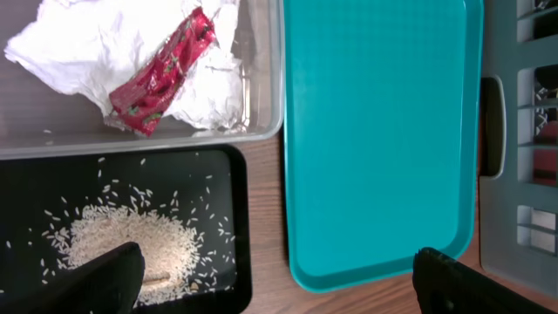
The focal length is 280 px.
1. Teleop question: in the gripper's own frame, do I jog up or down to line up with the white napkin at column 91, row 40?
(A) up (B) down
A
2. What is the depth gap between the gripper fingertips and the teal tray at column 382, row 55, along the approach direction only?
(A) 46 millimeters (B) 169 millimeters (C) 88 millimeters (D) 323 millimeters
D
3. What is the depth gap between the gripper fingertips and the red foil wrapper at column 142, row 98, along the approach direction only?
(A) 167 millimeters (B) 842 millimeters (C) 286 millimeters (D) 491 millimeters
A
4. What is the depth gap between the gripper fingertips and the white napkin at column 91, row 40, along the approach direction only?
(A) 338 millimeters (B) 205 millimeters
B
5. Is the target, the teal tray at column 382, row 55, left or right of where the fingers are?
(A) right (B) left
A
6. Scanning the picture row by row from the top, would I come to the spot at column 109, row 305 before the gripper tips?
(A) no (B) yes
A
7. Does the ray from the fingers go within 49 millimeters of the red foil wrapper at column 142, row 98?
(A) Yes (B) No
B
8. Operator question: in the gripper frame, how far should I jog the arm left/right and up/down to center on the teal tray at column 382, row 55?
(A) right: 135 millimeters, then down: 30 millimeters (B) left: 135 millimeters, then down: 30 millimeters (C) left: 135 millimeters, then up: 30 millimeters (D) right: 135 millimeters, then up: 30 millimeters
D
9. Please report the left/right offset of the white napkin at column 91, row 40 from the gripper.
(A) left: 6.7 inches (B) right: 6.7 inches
A
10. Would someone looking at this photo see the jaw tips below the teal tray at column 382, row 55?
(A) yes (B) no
A
